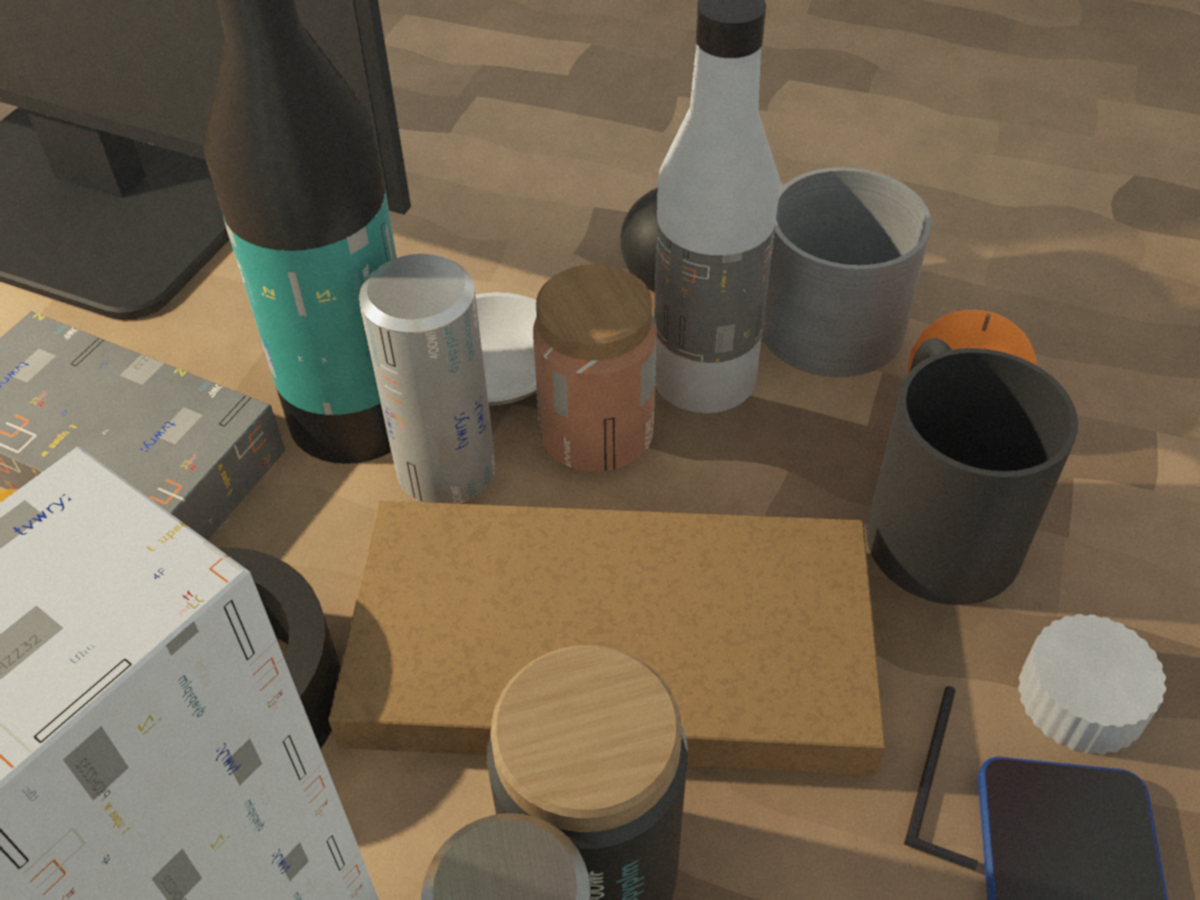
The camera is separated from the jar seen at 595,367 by 60 cm.
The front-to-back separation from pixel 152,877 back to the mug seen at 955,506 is 28 cm.
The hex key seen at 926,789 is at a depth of 54 cm.
